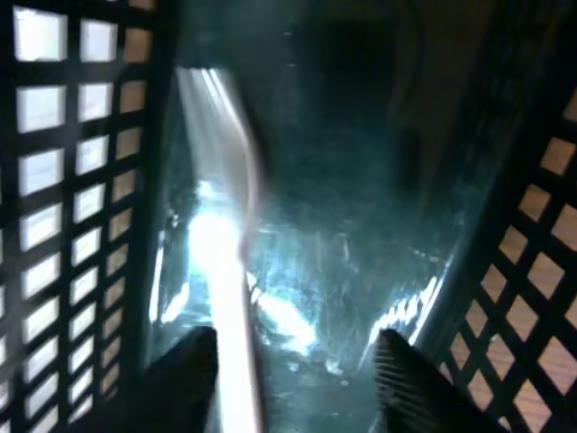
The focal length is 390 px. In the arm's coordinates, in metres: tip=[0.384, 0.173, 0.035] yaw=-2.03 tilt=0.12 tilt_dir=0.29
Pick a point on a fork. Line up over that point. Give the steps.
Fork: at (228, 277)
Spot straight below the gripper: (305, 266)
Offset right in the image ≈ -0.028 m
Offset up in the image ≈ -0.006 m
Image right, in the arm's axes = (cos(yaw), sin(yaw)) = (cos(-2.03), sin(-2.03)) = (-0.443, -0.896)
Image up, in the arm's axes = (-sin(yaw), cos(yaw)) = (0.896, -0.443)
Move = offset right × image right + offset up × image up = -0.028 × (-0.443, -0.896) + (-0.006) × (0.896, -0.443) = (0.007, 0.028) m
Target = tip + move = (0.384, 0.173) + (0.007, 0.028) = (0.391, 0.201) m
Distance to move = √(0.007² + 0.028²) = 0.029 m
Lined up already (within 0.02 m)? 0.029 ≥ 0.02, so no
